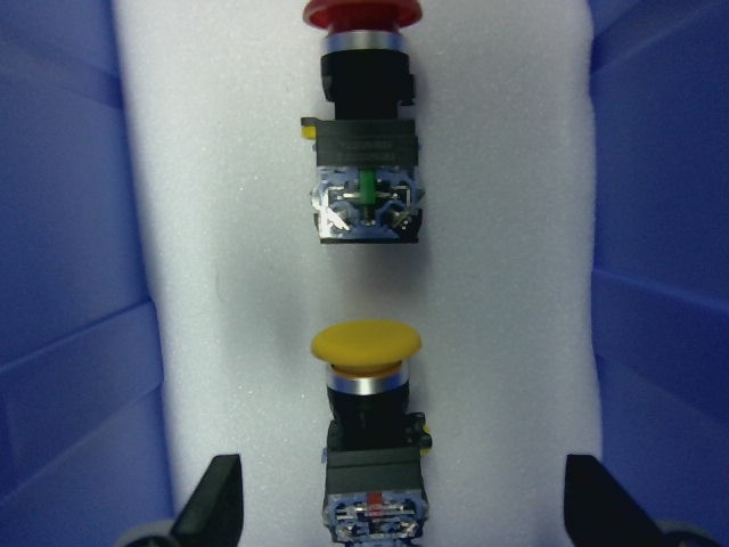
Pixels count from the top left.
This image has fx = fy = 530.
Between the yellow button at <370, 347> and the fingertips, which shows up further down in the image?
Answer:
the fingertips
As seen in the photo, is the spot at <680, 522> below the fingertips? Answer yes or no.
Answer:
yes
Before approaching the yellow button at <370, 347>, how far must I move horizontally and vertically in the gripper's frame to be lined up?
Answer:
1.2 centimeters to the left; 3.1 centimeters up
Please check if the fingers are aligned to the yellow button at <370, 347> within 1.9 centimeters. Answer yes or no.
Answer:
no
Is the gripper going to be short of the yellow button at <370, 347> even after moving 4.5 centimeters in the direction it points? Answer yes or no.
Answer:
no
